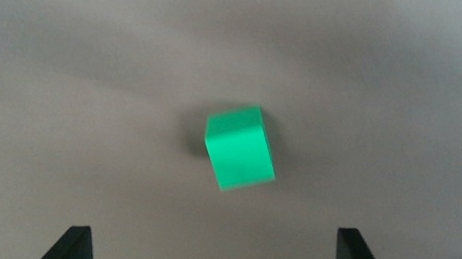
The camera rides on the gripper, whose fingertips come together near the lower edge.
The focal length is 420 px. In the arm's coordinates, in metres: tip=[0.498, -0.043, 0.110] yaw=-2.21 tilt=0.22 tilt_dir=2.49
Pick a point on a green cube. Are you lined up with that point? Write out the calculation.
Green cube: pixel (236, 141)
Spot straight below the gripper: (223, 167)
Offset right in the picture ≈ 0.008 m
Offset up in the picture ≈ 0.016 m
Picture right, in the arm's axes = (cos(yaw), sin(yaw)) = (cos(-2.21), sin(-2.21)) = (-0.597, -0.803)
Picture up, in the arm's axes = (-sin(yaw), cos(yaw)) = (0.803, -0.597)
Move = offset right * picture right + offset up * picture up = 0.008 * (-0.597, -0.803) + 0.016 * (0.803, -0.597) = (0.008, -0.016) m
Target = tip + move = (0.498, -0.043) + (0.008, -0.016) = (0.506, -0.059) m
Length of the move = sqrt(0.008^2 + (-0.016)^2) = 0.018 m
Lined up (within 0.02 m)? 0.018 < 0.02, so yes
